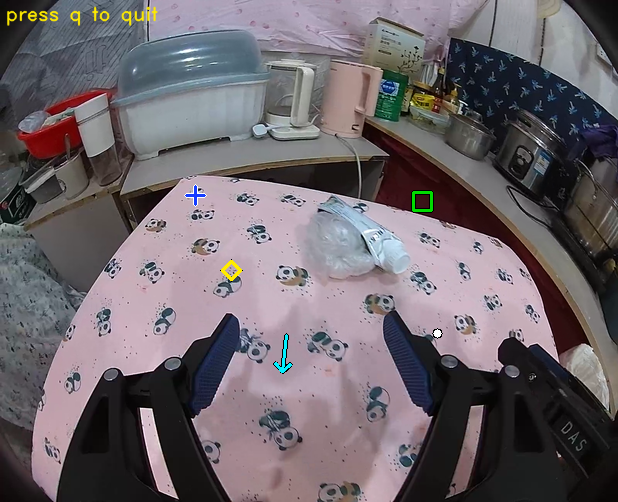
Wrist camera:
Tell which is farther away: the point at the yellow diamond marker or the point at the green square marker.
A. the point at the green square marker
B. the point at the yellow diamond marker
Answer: A.
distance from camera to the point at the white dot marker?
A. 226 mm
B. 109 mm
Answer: A.
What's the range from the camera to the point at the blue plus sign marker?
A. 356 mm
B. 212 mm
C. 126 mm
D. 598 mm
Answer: A.
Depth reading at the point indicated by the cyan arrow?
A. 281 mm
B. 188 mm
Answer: B.
